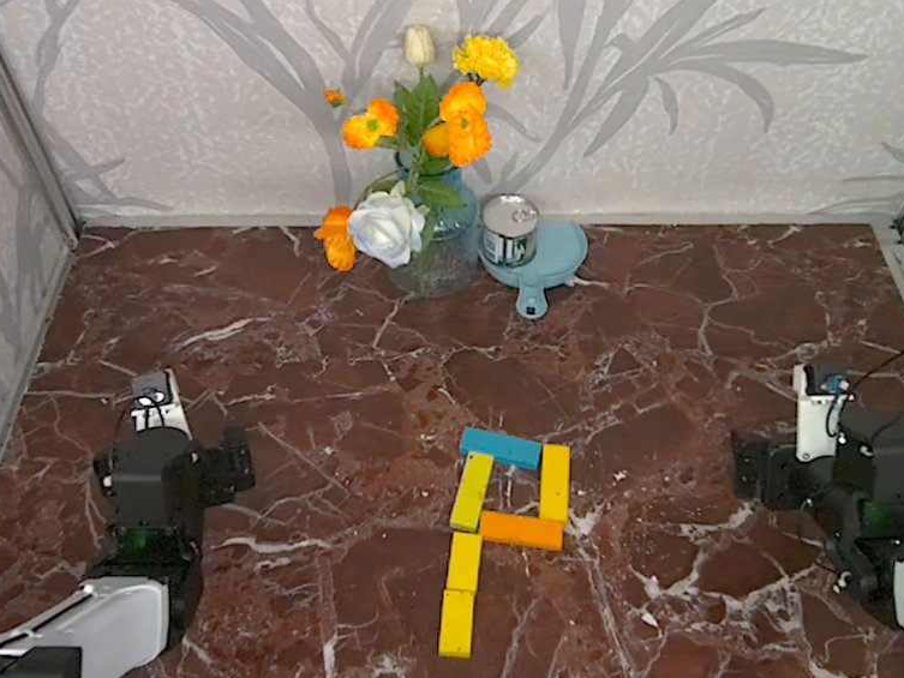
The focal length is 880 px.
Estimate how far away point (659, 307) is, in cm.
114.6
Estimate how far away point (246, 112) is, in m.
1.14
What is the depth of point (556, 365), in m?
1.09
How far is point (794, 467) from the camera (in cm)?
83.3
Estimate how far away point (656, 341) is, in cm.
111.1
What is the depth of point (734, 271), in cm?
118.1
